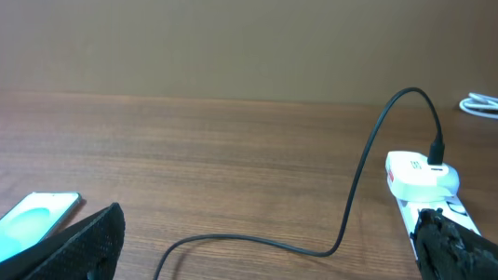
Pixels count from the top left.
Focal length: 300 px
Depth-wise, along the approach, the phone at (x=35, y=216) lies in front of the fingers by 18.4 cm.
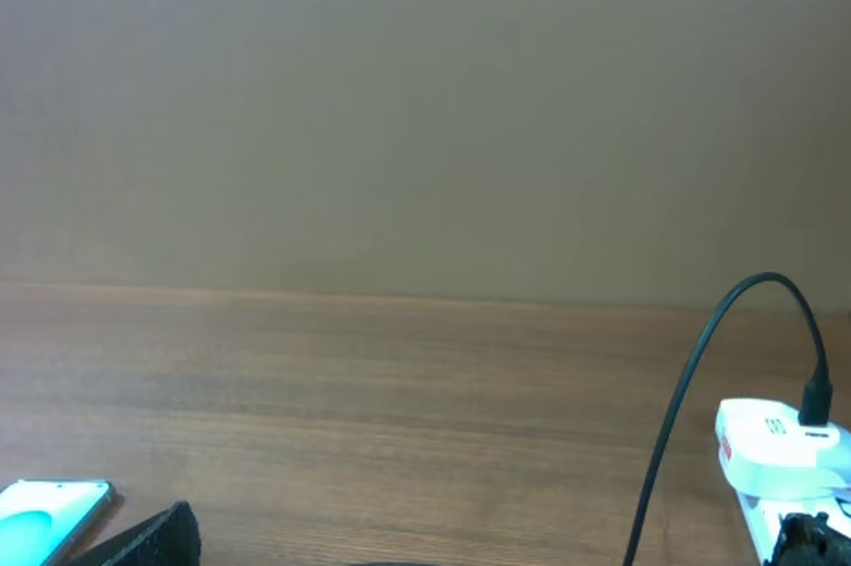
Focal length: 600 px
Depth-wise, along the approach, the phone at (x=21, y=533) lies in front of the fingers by 17.9 cm.
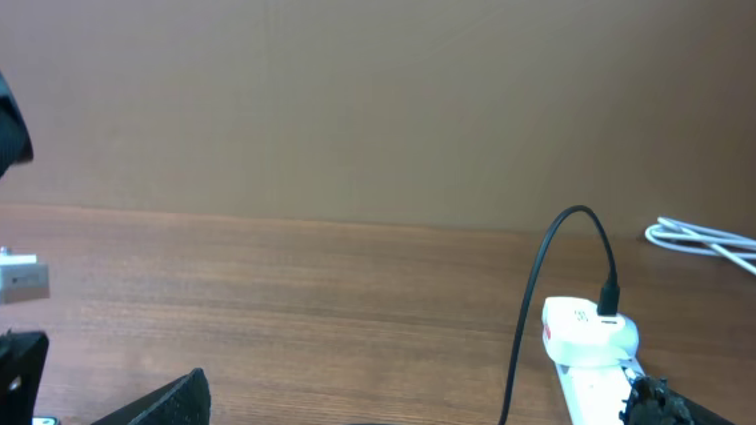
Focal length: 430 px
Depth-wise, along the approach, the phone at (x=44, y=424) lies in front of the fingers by 14.0 cm.
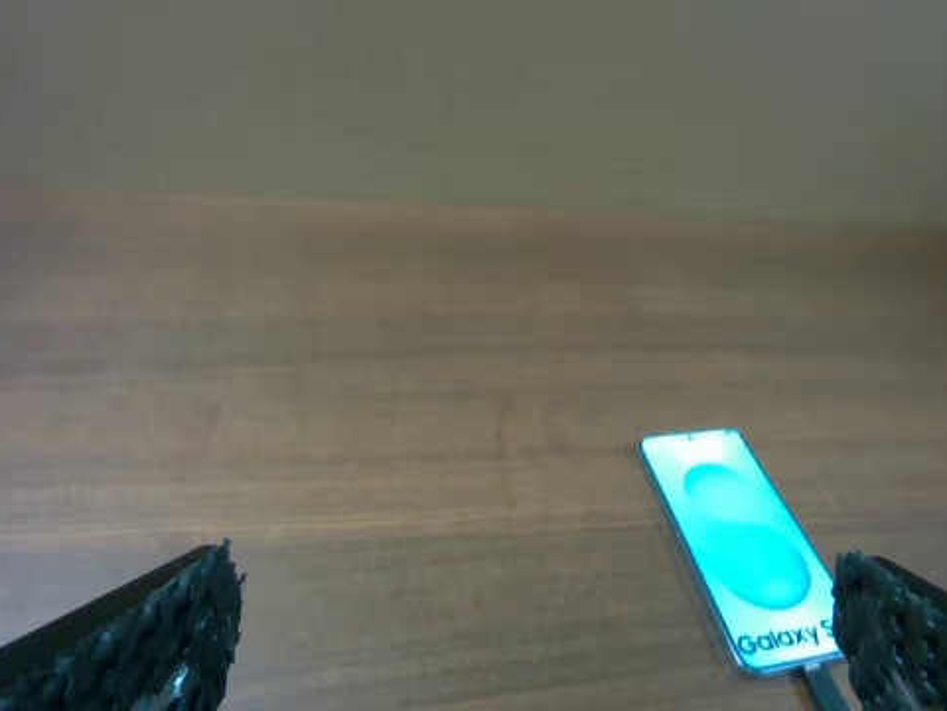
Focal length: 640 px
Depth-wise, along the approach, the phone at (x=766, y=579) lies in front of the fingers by 16.9 cm.
